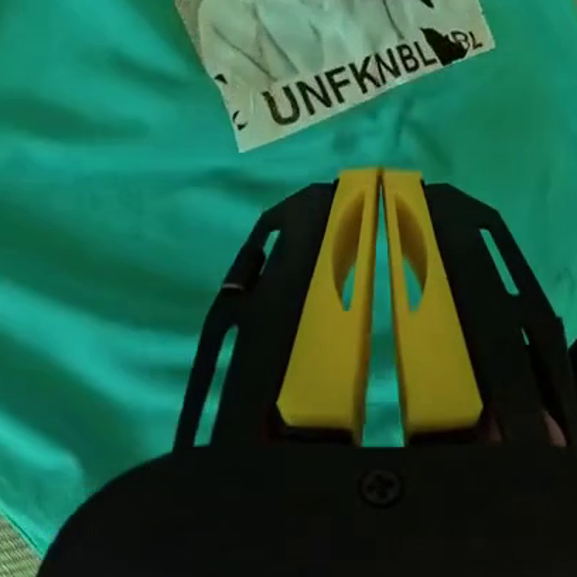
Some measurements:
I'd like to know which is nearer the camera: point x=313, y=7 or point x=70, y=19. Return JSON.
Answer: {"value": "point x=70, y=19"}
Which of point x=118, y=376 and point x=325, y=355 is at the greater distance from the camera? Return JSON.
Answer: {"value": "point x=118, y=376"}
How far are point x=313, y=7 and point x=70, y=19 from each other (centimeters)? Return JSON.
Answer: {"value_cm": 13.9}
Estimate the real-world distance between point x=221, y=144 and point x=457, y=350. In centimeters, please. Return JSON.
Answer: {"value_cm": 16.2}
